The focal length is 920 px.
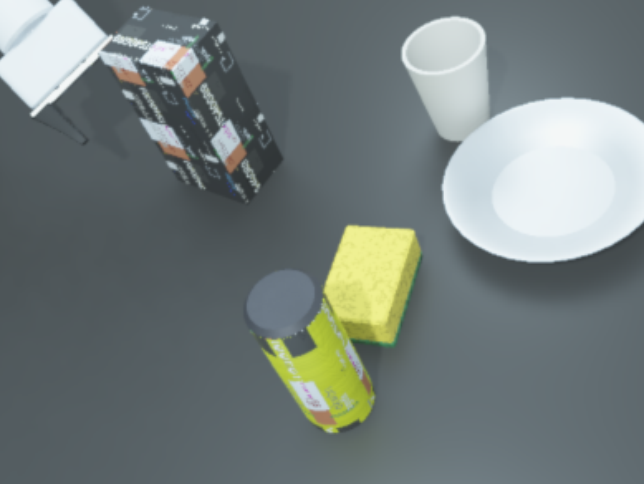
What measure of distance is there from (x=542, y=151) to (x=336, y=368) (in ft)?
0.908

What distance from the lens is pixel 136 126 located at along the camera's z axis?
3.107ft

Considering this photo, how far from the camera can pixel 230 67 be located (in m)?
0.754

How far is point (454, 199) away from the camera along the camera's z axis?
73.1cm

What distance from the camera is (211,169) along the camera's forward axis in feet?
2.654

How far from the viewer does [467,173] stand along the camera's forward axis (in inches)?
29.52

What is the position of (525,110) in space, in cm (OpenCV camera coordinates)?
(16.7, -10.9, 76.5)

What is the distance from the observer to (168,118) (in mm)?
776

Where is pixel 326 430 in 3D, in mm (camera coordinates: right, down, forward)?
(3, 133, 651)

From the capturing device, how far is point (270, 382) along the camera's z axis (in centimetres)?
70.0

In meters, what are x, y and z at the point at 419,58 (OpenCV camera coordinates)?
(0.082, -0.154, 0.775)

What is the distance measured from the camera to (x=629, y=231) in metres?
0.661

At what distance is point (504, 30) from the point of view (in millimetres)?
864
